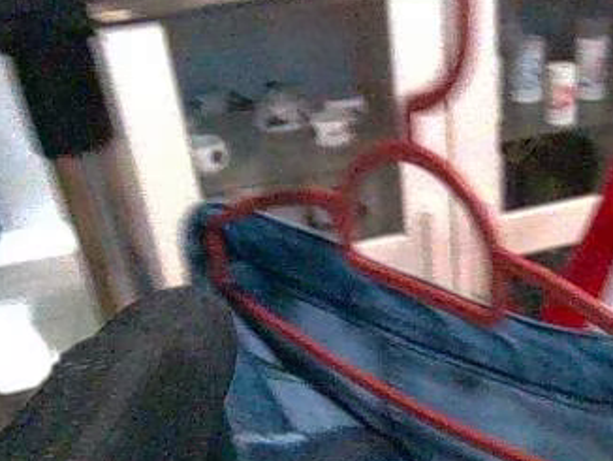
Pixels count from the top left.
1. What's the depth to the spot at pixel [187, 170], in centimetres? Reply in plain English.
The camera is separated from the spot at pixel [187, 170] by 86.2 centimetres.
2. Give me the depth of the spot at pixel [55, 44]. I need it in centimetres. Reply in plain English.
The spot at pixel [55, 44] is at a depth of 21.6 centimetres.
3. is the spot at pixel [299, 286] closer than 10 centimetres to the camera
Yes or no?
No.
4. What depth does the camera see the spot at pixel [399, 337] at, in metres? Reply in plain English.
The z-distance from the camera to the spot at pixel [399, 337] is 0.305 metres.
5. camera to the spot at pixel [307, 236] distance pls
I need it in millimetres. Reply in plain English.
The distance between the lens and the spot at pixel [307, 236] is 318 millimetres.
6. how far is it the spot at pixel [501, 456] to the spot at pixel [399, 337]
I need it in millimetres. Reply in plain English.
Straight-line distance, the spot at pixel [501, 456] to the spot at pixel [399, 337]: 67 millimetres.
